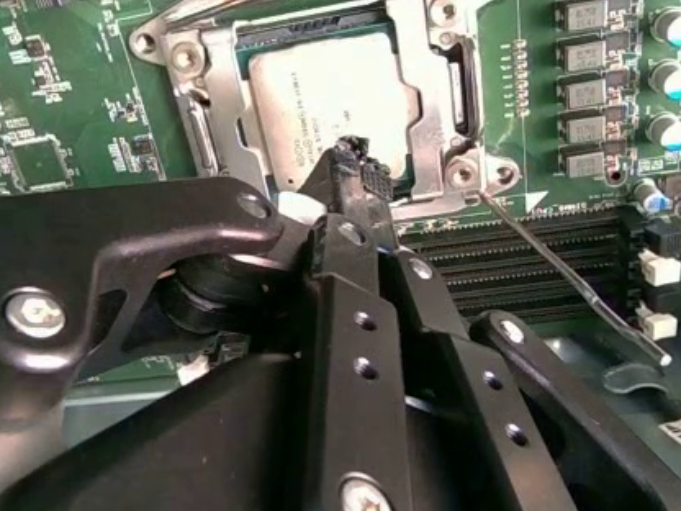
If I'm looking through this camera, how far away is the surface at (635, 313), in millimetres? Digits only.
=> 208
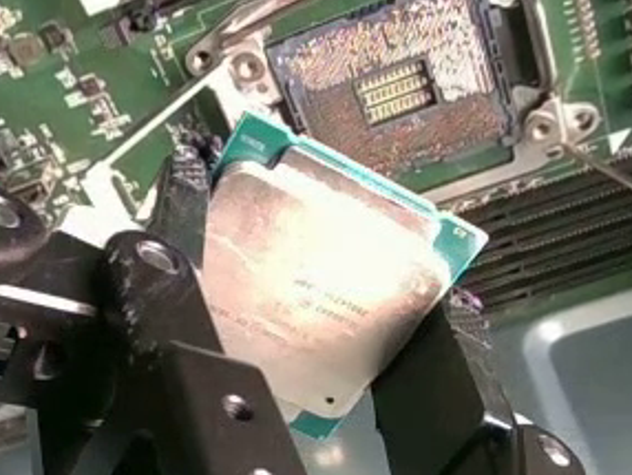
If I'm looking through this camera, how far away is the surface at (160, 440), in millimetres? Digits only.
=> 85
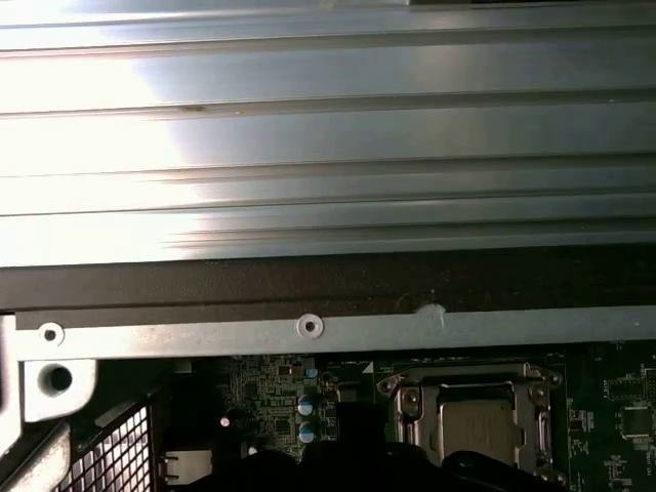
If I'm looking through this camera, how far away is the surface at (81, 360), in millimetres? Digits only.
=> 81
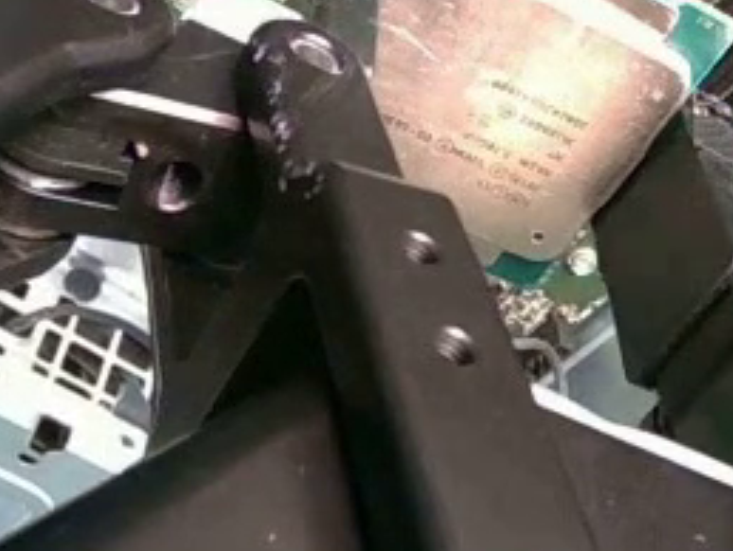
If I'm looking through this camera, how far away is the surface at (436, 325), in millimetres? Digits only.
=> 83
